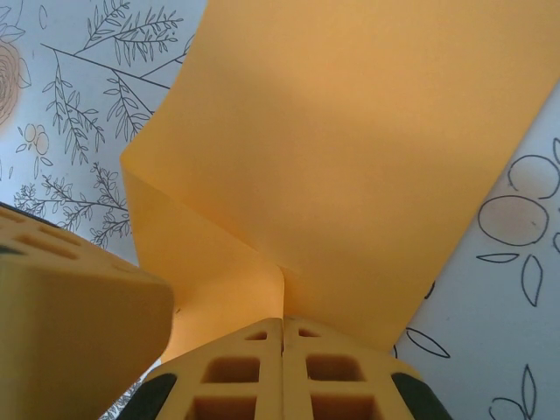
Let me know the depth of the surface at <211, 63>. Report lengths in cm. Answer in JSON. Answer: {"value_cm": 10.8}
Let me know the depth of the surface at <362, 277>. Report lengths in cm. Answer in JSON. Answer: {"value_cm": 8.6}
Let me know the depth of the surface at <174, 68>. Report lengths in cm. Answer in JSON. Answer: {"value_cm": 11.5}
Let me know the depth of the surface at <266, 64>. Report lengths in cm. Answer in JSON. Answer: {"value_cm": 10.0}
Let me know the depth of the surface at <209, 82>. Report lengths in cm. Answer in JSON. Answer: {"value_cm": 10.8}
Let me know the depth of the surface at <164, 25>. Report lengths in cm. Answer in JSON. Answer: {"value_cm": 11.8}
